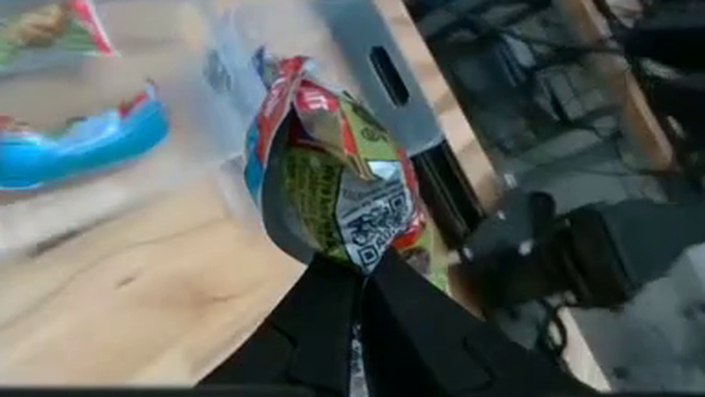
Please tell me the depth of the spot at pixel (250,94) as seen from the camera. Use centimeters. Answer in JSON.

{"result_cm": 34.6}

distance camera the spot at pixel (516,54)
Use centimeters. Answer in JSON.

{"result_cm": 283.6}

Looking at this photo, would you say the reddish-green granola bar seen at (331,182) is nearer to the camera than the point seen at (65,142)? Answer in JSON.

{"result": true}

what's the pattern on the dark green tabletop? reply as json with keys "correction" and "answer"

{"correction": "the tabletop isn't dark green, it's light wood", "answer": "a natural wood grain"}

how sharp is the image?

fairly blurry and low-res

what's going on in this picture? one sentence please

a black gripper is holding a crumpled, colorful snack wrapper over a light wooden table, with other packets on the left and a cluttered, cable-strewn area on the right.

